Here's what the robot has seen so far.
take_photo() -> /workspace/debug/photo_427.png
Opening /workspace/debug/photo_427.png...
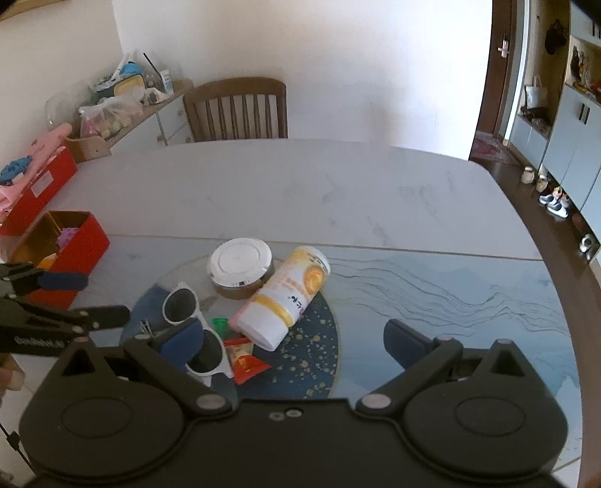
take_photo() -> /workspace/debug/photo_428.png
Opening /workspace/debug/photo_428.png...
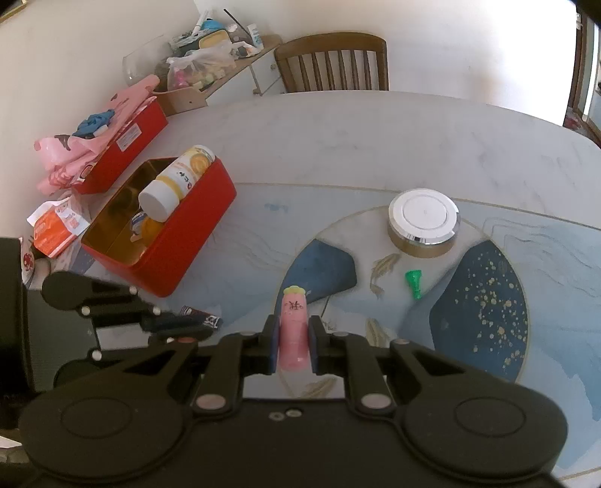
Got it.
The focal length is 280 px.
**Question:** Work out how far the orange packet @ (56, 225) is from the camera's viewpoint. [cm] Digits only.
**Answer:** 41.6

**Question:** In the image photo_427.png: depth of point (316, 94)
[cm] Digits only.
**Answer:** 103.0

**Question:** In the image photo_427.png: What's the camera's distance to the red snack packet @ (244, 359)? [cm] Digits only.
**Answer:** 23.0

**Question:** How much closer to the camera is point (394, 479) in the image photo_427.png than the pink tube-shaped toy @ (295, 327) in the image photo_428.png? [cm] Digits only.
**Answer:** 9.8

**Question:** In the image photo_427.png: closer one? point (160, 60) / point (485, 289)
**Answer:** point (485, 289)

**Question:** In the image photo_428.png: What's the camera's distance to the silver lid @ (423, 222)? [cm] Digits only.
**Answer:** 24.7

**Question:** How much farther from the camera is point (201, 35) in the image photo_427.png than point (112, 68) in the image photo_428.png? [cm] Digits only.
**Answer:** 27.2

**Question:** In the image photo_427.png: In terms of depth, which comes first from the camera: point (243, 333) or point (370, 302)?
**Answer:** point (243, 333)

